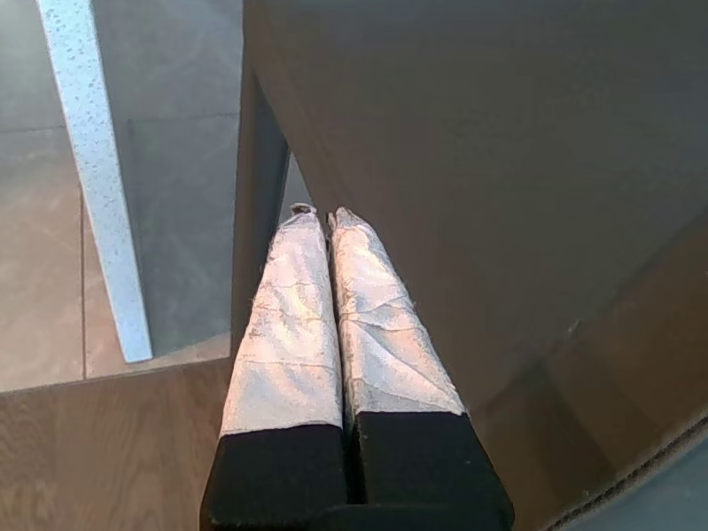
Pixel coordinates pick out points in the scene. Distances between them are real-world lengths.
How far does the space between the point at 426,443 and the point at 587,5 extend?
503mm

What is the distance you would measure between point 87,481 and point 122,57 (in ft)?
3.40

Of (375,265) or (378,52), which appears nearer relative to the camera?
(375,265)

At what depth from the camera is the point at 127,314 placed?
2.444 feet

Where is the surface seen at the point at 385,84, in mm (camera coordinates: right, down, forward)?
(19, -114, 367)

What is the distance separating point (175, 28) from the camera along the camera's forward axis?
1448 millimetres

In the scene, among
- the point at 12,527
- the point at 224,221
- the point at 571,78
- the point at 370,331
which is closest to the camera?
the point at 370,331

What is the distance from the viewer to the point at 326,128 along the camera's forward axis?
331 mm

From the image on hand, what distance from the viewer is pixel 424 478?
0.257 ft

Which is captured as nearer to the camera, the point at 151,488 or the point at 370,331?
the point at 370,331

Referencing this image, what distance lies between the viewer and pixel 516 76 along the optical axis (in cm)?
39.7

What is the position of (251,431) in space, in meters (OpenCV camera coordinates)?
(-0.015, 0.024, 0.082)

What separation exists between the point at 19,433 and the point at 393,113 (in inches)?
27.14

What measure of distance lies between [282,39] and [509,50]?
16.0 centimetres

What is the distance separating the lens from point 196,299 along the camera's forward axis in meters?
0.93

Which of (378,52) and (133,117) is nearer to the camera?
(378,52)

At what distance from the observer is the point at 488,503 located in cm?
7.6

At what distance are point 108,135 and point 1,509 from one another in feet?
1.64

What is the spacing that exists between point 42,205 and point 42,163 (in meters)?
0.12

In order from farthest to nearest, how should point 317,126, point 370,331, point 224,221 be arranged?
point 224,221, point 317,126, point 370,331

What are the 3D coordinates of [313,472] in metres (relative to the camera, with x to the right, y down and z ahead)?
(-0.006, 0.028, 0.077)

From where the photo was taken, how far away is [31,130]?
1123 millimetres

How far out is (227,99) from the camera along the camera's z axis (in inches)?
50.89
